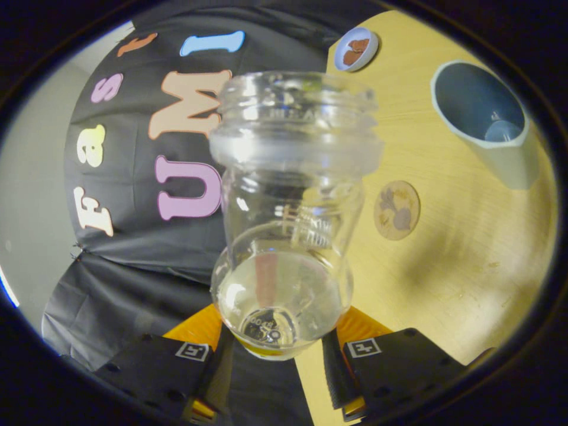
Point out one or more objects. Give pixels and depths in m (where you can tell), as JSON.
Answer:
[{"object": "light blue-grey plastic cup", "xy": [487, 120]}, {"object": "round brown patterned coaster", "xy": [396, 209], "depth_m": 0.228}, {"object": "pale wooden counter", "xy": [464, 266]}]

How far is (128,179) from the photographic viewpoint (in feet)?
2.107

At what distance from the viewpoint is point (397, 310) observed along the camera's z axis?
0.173 meters

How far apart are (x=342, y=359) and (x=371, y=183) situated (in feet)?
0.955

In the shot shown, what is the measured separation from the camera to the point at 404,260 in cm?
19.4

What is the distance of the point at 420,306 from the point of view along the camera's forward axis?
0.145 meters

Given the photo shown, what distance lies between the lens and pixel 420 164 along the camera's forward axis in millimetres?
193

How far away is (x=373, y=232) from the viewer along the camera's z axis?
0.264 meters

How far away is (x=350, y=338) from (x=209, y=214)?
2.490 ft

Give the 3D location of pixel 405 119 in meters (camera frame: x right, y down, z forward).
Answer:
(0.178, -0.159, 0.211)

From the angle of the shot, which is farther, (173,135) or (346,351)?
(173,135)

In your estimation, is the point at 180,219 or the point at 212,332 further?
the point at 180,219

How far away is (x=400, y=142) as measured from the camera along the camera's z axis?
9.04 inches

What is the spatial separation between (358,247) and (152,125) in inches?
33.70

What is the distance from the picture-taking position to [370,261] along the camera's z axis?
25.5cm

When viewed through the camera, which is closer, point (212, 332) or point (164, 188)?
point (212, 332)

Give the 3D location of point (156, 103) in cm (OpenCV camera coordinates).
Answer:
(-51.9, -52.8, 54.3)

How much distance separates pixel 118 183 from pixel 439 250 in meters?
1.059
